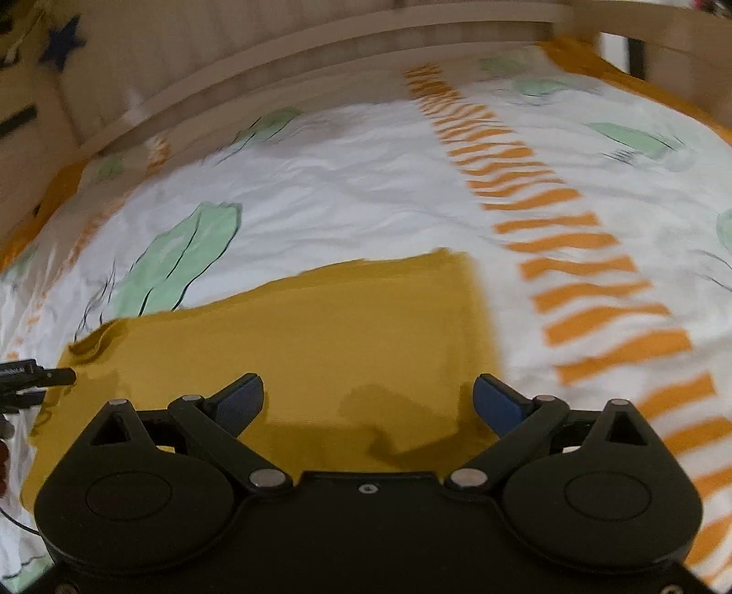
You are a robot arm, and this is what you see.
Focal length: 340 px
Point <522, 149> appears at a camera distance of 35.9 centimeters.
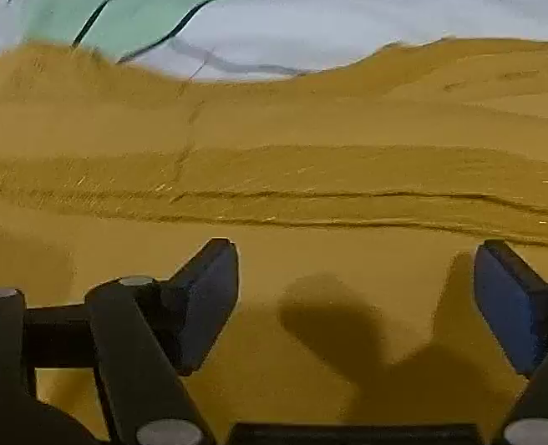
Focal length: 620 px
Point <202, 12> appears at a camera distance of 32.9 centimeters.
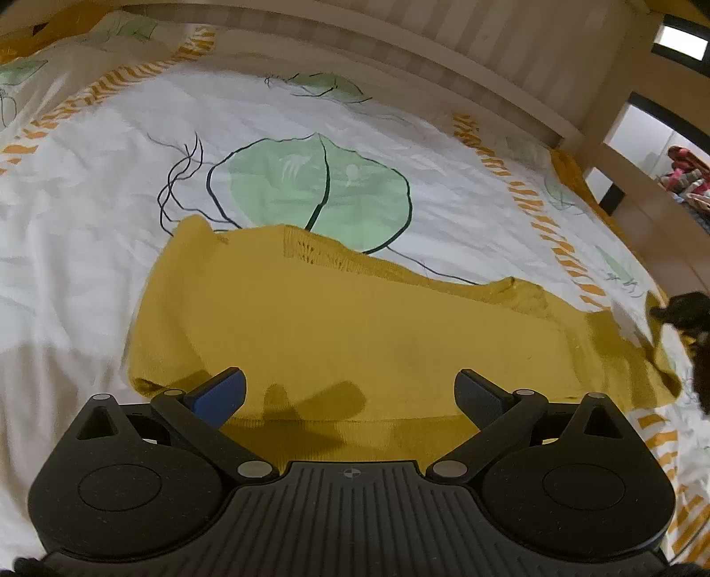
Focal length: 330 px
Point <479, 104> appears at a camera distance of 100.2 centimeters.
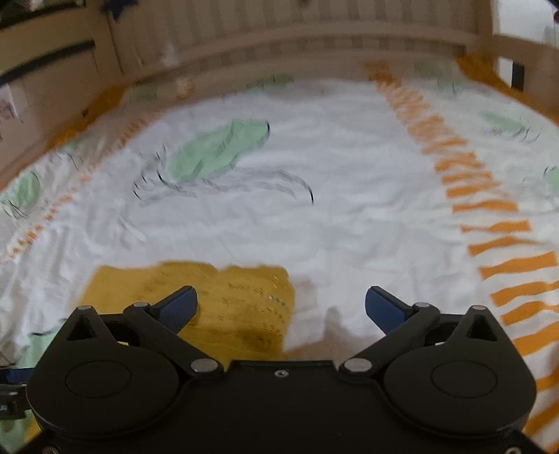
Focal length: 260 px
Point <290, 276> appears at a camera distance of 22.3 centimeters.
